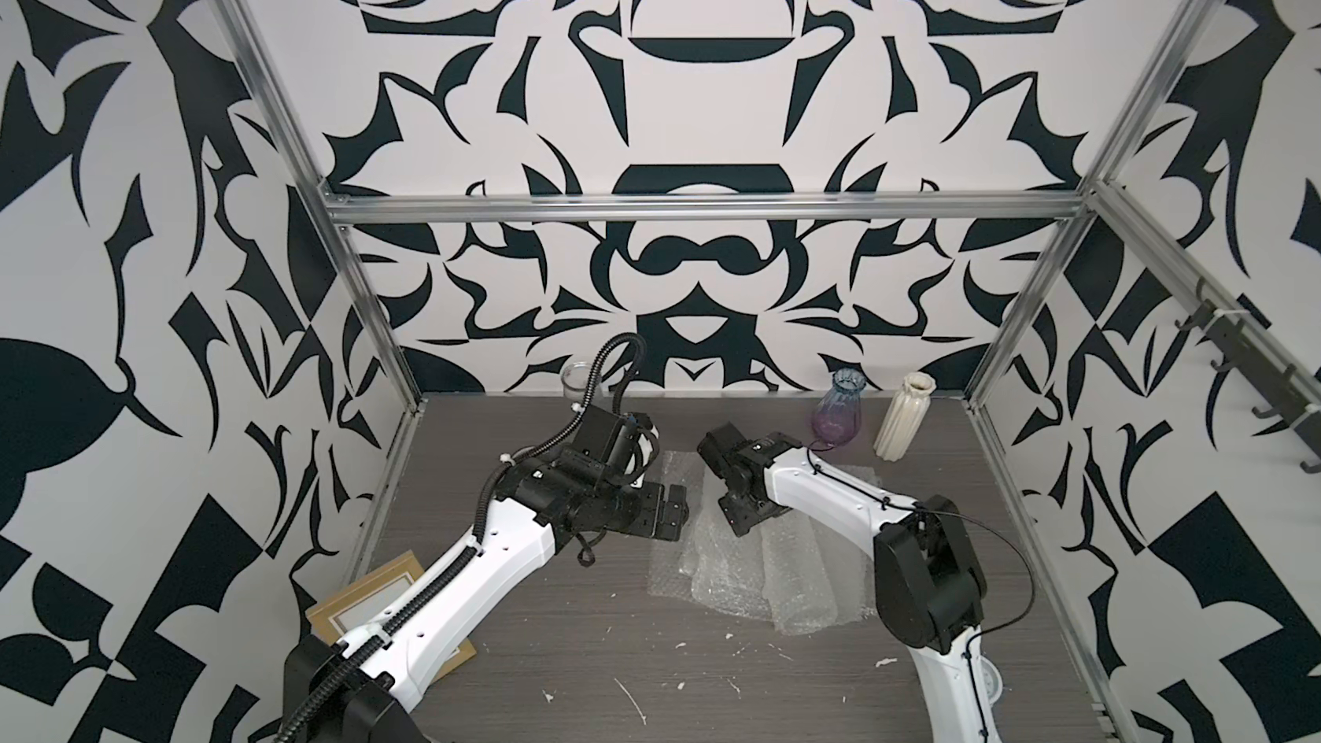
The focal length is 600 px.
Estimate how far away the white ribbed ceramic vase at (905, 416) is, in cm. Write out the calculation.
Opposite edges: (886, 460), (924, 371)
Real size ≈ 17.5 cm
Apparent size = √((924 − 886)² + (460 − 371)²) = 97 px
Depth = focal length × real size ÷ apparent size = 600 × 17.5 ÷ 97 = 108.2 cm
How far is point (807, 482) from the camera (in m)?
0.669
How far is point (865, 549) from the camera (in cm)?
60.6
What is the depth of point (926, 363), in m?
1.220
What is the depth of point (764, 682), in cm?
87.4
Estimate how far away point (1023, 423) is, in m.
1.121
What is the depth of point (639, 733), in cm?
83.0
